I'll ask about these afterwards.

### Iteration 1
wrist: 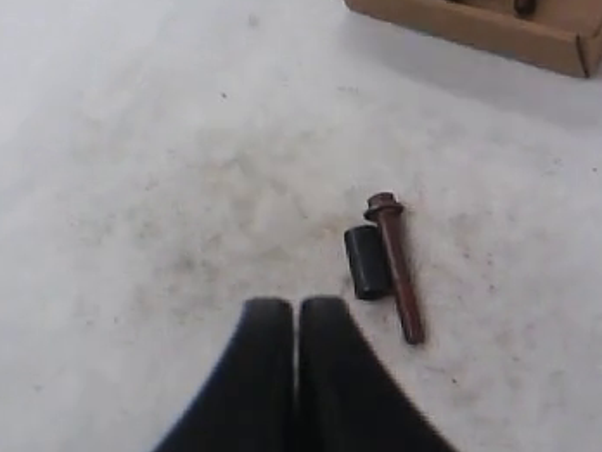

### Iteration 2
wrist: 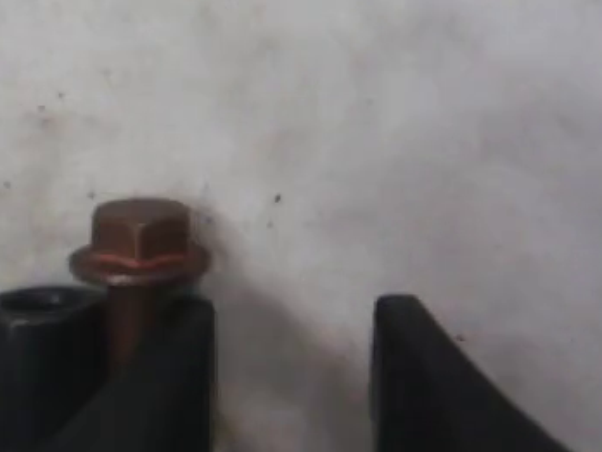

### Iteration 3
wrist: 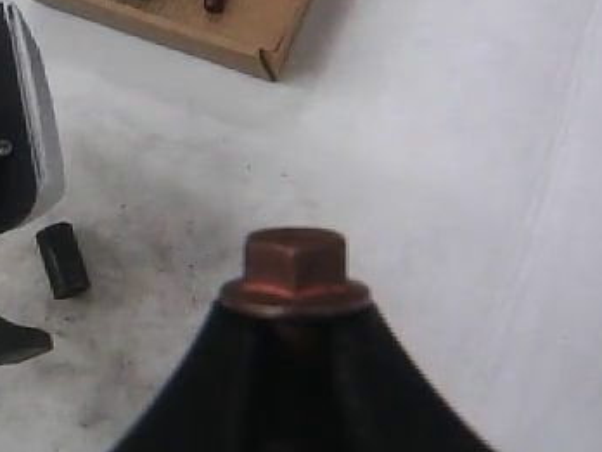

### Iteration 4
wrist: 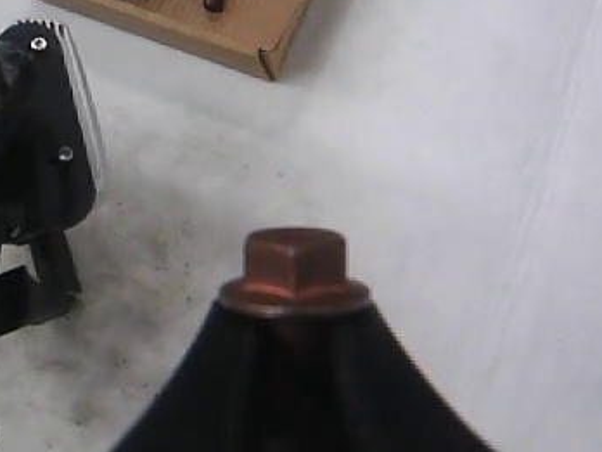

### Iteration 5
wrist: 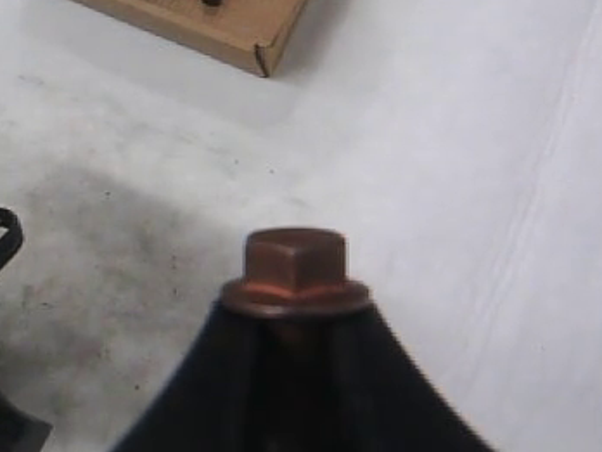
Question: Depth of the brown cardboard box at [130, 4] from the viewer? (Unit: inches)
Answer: 16.2 inches

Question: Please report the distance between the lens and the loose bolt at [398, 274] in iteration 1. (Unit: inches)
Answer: 16.3 inches

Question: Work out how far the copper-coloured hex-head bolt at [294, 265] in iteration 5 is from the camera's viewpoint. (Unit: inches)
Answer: 4.4 inches

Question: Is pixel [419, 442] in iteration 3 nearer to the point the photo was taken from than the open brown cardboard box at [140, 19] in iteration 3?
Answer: Yes

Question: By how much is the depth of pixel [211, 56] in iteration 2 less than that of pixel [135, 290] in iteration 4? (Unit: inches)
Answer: 11.5 inches

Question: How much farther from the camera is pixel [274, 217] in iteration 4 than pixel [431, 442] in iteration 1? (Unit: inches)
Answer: 13.4 inches

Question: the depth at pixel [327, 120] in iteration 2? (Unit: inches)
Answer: 5.3 inches

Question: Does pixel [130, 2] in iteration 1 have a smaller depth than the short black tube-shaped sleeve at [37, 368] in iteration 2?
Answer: No

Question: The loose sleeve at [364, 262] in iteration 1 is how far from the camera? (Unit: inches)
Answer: 16.5 inches

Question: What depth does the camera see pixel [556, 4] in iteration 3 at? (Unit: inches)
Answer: 16.9 inches

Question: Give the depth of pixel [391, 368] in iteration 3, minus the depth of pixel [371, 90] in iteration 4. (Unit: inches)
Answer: -13.2 inches

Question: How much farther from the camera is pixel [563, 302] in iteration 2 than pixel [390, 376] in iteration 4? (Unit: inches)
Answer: 1.8 inches

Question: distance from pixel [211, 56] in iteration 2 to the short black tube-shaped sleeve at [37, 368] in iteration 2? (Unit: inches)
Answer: 2.1 inches

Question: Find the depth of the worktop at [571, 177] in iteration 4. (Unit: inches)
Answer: 16.2 inches

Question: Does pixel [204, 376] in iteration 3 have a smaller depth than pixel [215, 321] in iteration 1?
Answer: Yes

